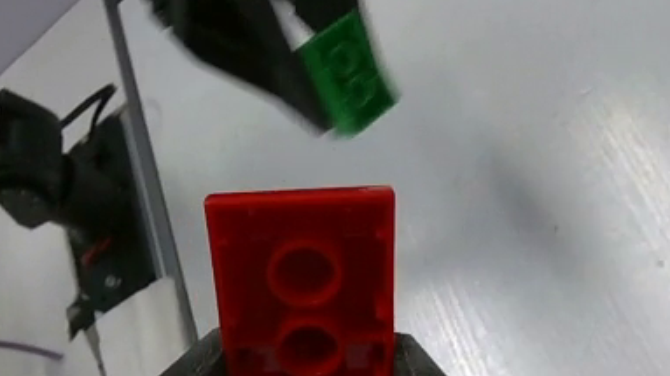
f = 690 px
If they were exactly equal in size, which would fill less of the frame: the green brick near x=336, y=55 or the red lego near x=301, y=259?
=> the green brick
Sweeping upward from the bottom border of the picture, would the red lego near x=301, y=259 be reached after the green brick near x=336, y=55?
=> no
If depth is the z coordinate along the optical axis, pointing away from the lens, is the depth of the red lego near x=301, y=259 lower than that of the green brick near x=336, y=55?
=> yes
